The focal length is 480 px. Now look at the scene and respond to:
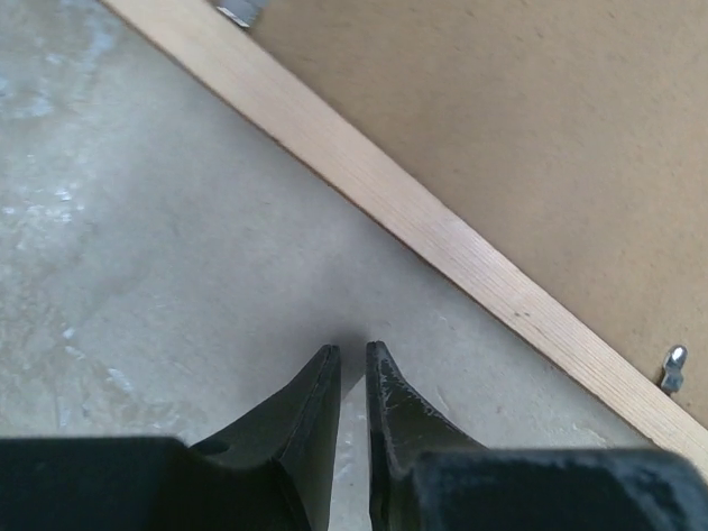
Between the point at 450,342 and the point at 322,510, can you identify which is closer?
the point at 322,510

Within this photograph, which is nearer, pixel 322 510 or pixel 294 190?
pixel 322 510

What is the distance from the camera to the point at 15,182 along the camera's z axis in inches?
5.12

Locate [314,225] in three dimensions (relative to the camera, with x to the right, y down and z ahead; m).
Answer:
(-0.011, -0.012, 0.143)

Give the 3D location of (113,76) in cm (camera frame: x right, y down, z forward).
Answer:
(-6.2, -4.9, 12.9)

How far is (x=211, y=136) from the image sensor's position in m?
0.134

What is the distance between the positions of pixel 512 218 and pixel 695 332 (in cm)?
8.3

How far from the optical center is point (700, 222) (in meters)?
0.155

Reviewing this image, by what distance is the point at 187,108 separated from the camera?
13.2 cm

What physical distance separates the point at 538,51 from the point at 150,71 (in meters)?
0.107

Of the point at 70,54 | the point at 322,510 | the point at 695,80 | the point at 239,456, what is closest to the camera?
the point at 239,456

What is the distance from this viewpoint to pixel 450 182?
13.8cm

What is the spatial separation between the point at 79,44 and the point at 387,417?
12.0 centimetres

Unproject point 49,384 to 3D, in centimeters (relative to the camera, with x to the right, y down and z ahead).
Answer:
(-8.7, 3.4, 14.1)

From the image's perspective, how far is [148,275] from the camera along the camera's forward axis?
13.9cm

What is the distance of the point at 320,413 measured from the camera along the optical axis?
3.64 inches

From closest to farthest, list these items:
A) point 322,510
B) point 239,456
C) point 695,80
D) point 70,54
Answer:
point 239,456 → point 322,510 → point 70,54 → point 695,80

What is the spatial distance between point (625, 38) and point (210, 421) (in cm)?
17.2

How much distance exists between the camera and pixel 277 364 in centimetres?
14.9

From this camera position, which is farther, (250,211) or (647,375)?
(647,375)

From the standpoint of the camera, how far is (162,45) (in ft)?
0.366

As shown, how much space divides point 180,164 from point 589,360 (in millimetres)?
136

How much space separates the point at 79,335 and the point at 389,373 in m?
0.090
